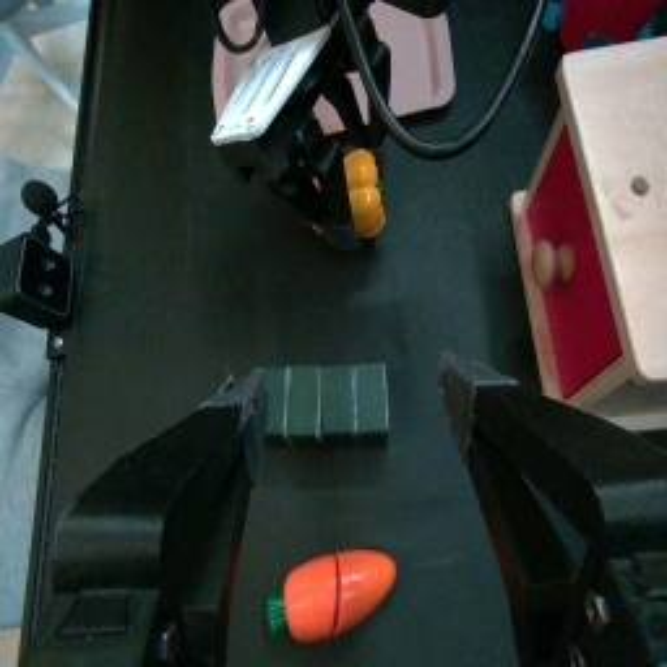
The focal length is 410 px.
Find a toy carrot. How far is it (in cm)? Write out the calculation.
Pixel: (334, 592)
Edges: (270, 624), (393, 563)
Size in pixels = √((393 − 270)² + (624 − 563)²) = 137 px
Actual size ≈ 7.9 cm
Depth = focal length × actual size / size in pixels = 410 × 7.9 / 137 = 23.6 cm
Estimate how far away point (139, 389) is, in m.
0.33
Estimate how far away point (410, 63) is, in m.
0.39
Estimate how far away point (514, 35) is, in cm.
38.8
